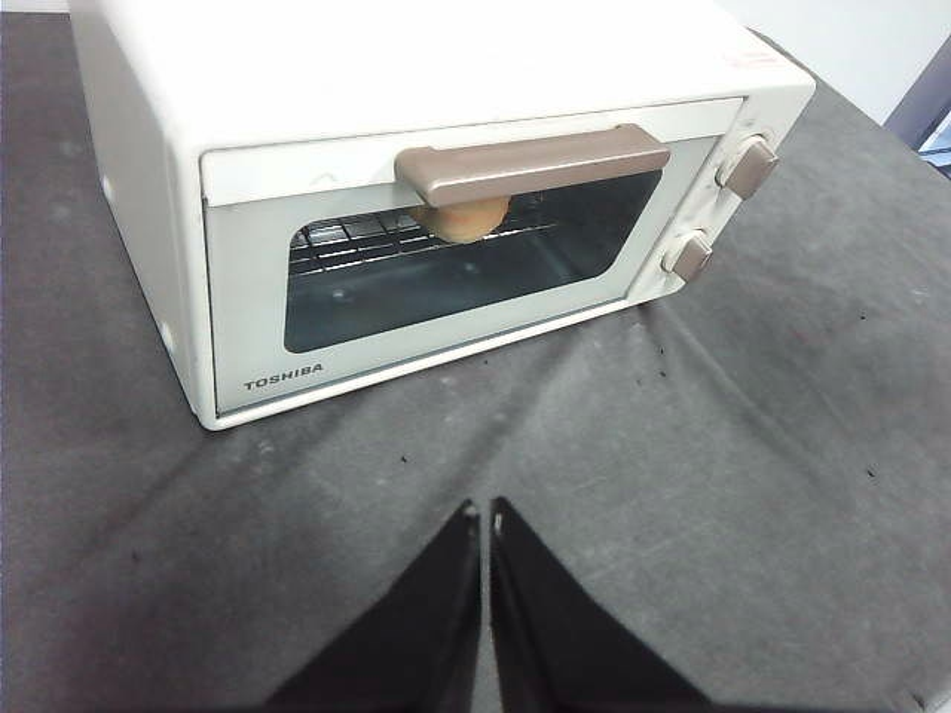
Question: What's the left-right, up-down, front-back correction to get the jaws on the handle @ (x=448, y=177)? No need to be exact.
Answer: 2 centimeters left, then 5 centimeters up, then 16 centimeters forward

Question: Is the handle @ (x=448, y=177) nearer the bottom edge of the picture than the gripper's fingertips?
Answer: no

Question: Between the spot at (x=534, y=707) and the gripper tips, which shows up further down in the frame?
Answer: the spot at (x=534, y=707)

